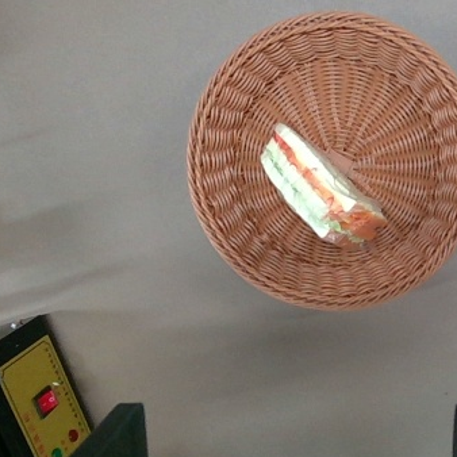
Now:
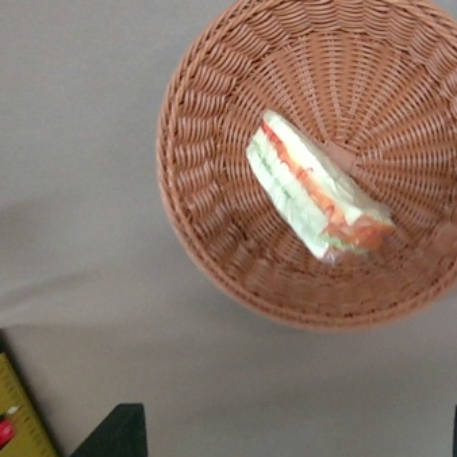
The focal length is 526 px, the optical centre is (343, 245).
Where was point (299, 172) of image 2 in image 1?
[305, 171]
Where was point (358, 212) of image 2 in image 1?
[354, 202]
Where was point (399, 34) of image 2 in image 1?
[387, 60]
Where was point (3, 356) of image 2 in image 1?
[47, 337]
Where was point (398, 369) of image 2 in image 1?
[391, 350]
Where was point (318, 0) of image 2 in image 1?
[320, 33]
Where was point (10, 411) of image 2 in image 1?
[53, 384]
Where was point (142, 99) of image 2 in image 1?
[174, 115]
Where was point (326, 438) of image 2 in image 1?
[328, 414]
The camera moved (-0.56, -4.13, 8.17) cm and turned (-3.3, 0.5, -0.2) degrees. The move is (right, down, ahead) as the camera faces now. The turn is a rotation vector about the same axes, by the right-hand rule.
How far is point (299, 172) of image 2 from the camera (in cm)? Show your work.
Match in image 1: (305, 171)
Lens distortion: small
Without the rotation = (305, 171) rotated by (3.3, -0.5, 0.2) degrees = (300, 140)
Shift in y = 140 − 172 = -32 px
Pixels from centre = 140 − 245 = -105 px
Depth = (focal length × move down − pixels from centre × move ahead) ÷ shift = (526 × (-4.13) − (-105) × 8.17) ÷ (-32) = (-2172.38 − (-857.85)) ÷ (-32) = -1314.53 ÷ (-32) = 41.1 cm
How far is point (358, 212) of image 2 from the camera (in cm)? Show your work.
Match in image 1: (354, 202)
Lens distortion: small
Without the rotation = (354, 202) rotated by (3.3, -0.5, 0.2) degrees = (350, 171)
Shift in y = 171 − 212 = -41 px
Pixels from centre = 171 − 245 = -74 px
Depth = (focal length × move down − pixels from centre × move ahead) ÷ shift = (526 × (-4.13) − (-74) × 8.17) ÷ (-41) = (-2172.38 − (-604.58)) ÷ (-41) = -1567.8 ÷ (-41) = 38.2 cm
